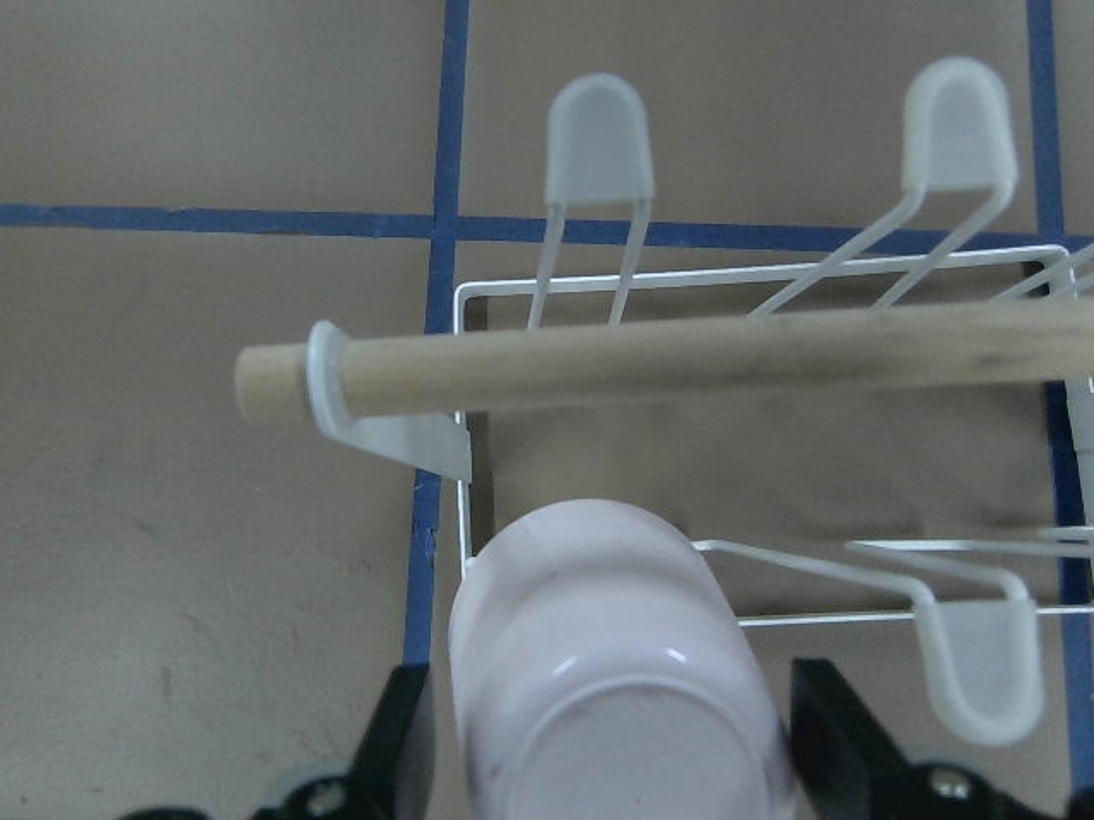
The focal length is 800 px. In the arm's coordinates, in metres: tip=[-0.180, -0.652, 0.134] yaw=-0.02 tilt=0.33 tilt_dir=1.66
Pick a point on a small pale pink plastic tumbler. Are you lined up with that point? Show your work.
Small pale pink plastic tumbler: at (609, 701)
Spot straight below the gripper: (608, 696)
Gap right in the picture ≈ -0.001 m
Gap up in the picture ≈ 0.003 m
Picture right, in the arm's axes = (cos(yaw), sin(yaw)) = (cos(-0.02), sin(-0.02)) = (1.000, -0.020)
Picture up, in the arm's axes = (-sin(yaw), cos(yaw)) = (0.020, 1.000)
Move = gap right · picture right + gap up · picture up = -0.001 · (1.000, -0.020) + 0.003 · (0.020, 1.000) = (-0.001, 0.003) m
New position = tip + move = (-0.180, -0.652) + (-0.001, 0.003) = (-0.181, -0.649) m
Distance to move = √((-0.001)² + 0.003²) = 0.003 m
Lined up (within 0.02 m)? 0.003 < 0.02, so yes
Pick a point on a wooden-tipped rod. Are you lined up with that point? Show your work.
Wooden-tipped rod: at (684, 356)
Spot straight below the gripper: (608, 696)
Gap right in the picture ≈ 0.013 m
Gap up in the picture ≈ 0.057 m
Picture right, in the arm's axes = (cos(yaw), sin(yaw)) = (cos(-0.02), sin(-0.02)) = (1.000, -0.020)
Picture up, in the arm's axes = (-sin(yaw), cos(yaw)) = (0.020, 1.000)
Move = gap right · picture right + gap up · picture up = 0.013 · (1.000, -0.020) + 0.057 · (0.020, 1.000) = (0.014, 0.057) m
New position = tip + move = (-0.180, -0.652) + (0.014, 0.057) = (-0.166, -0.595) m
Distance to move = √(0.014² + 0.057²) = 0.059 m
Lined up (within 0.02 m)? 0.059 ≥ 0.02, so no
